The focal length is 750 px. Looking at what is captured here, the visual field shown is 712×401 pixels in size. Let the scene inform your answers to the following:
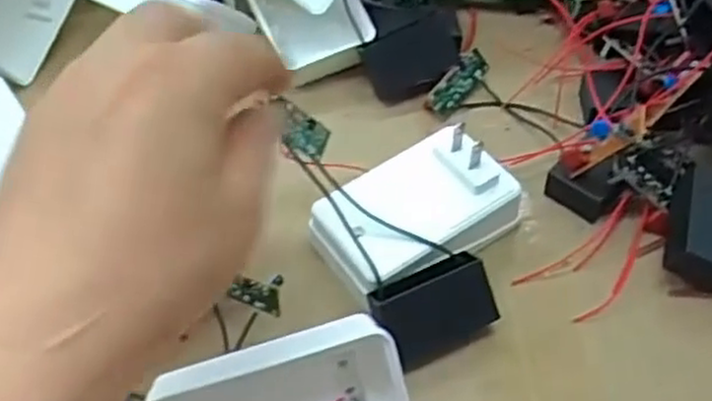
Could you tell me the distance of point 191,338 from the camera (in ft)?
1.095

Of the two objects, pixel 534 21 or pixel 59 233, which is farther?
pixel 534 21

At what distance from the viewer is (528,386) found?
30.6 centimetres

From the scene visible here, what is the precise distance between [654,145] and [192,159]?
9.63 inches

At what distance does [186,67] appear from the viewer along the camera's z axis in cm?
19.7

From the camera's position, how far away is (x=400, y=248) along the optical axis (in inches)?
12.68

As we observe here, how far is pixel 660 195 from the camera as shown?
34.7 cm

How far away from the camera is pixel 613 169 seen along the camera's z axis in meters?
0.337

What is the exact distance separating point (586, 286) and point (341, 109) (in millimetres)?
163

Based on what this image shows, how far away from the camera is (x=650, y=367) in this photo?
308 mm

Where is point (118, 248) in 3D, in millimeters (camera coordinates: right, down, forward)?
(-55, 11, 175)

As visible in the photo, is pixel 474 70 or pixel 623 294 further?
pixel 474 70

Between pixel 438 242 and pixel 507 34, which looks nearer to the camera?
pixel 438 242

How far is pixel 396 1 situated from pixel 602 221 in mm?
177

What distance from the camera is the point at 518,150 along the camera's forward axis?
387 mm

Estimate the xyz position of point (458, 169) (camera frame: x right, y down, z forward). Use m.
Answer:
(0.046, -0.014, 0.339)

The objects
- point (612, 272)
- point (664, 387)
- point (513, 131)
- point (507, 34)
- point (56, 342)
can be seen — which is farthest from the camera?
point (507, 34)

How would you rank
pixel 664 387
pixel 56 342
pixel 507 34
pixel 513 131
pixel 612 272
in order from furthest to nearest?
pixel 507 34 > pixel 513 131 > pixel 612 272 > pixel 664 387 > pixel 56 342

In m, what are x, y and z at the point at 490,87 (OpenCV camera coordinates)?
(0.074, -0.062, 0.412)

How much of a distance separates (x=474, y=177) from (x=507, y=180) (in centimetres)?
1.6

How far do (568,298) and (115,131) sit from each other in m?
0.219

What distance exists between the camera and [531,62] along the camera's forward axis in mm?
420

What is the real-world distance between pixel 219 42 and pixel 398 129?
0.670 ft
